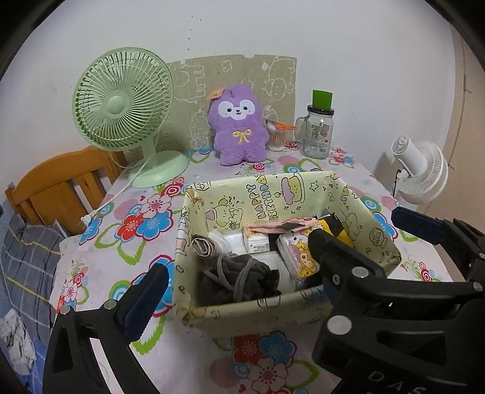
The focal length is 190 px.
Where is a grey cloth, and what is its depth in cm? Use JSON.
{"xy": [245, 278], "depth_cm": 13.8}
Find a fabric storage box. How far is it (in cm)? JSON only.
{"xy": [223, 205], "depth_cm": 23.0}
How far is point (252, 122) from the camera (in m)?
0.411
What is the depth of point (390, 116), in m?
0.514
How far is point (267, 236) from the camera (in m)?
0.208
